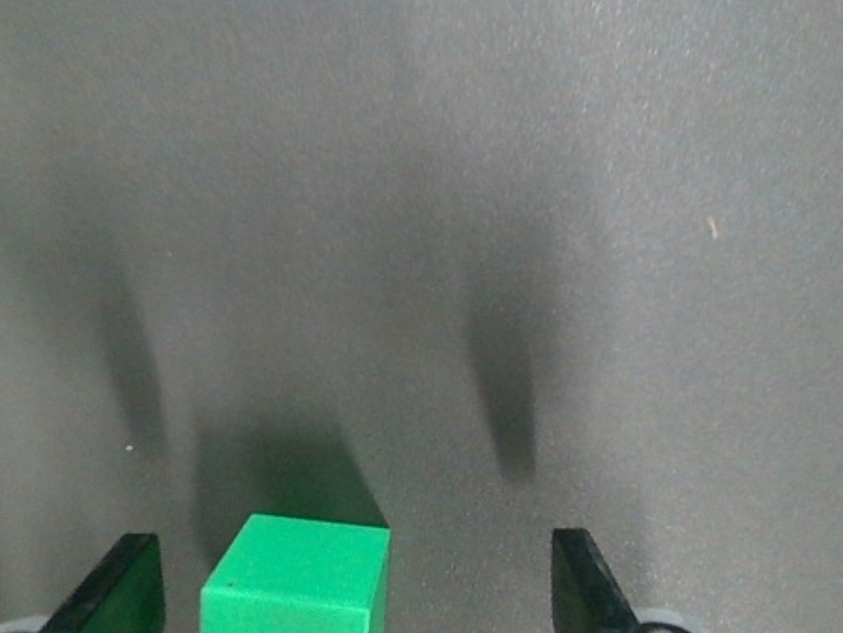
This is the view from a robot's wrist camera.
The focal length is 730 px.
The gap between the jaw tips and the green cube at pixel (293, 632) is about 23 mm.
